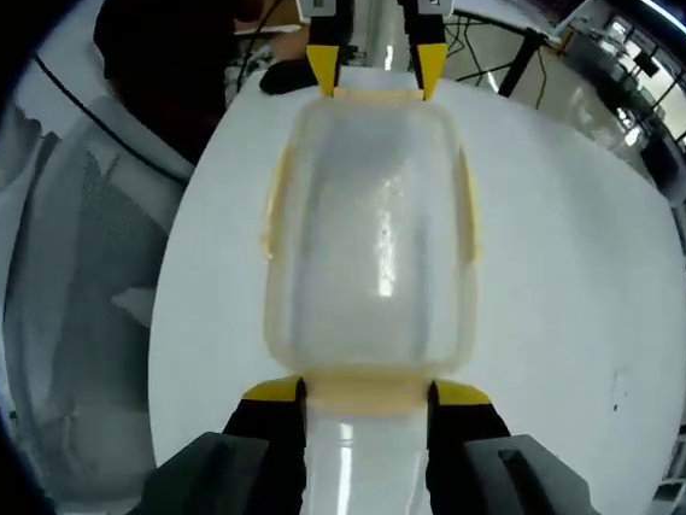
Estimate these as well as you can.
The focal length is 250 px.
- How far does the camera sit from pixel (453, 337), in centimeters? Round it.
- 20 centimeters
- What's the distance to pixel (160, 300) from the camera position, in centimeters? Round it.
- 22 centimeters
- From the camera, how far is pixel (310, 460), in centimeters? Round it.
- 17 centimeters
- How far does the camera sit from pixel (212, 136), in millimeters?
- 284 millimeters
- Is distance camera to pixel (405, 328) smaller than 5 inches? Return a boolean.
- false
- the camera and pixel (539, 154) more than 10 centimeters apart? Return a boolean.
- true
